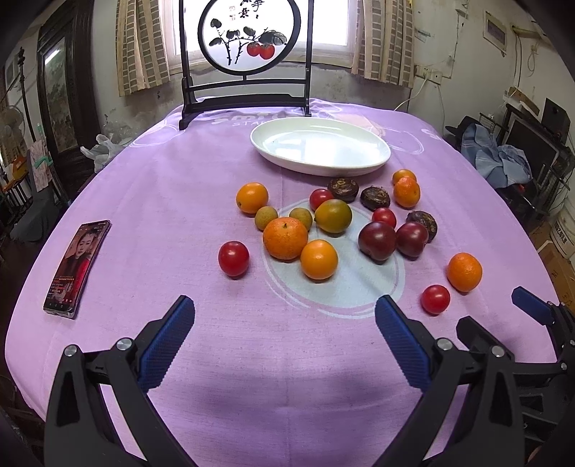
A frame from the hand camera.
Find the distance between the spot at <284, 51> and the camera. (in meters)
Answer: Around 0.398 meters.
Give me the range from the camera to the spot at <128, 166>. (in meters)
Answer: The spot at <128, 166> sits about 0.358 meters away.
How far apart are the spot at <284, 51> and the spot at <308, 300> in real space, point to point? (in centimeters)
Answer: About 54.8 centimeters apart.
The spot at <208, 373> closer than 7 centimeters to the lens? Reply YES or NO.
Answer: NO
